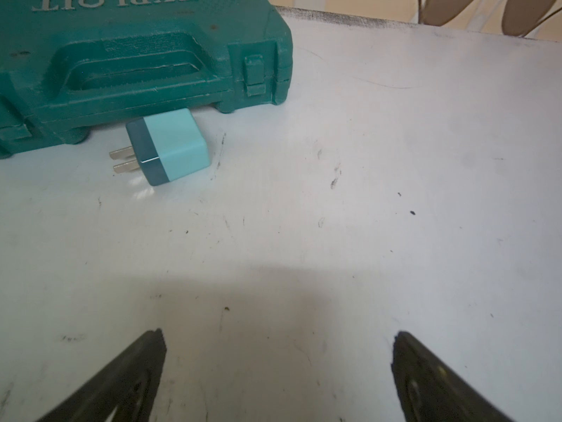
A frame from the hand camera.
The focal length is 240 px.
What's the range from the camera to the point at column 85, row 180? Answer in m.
approximately 0.166 m
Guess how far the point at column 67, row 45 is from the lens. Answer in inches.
approximately 6.2 in
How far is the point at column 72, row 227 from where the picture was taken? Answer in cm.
approximately 15.0 cm
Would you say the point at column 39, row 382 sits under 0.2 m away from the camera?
yes
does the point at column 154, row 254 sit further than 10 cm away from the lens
yes
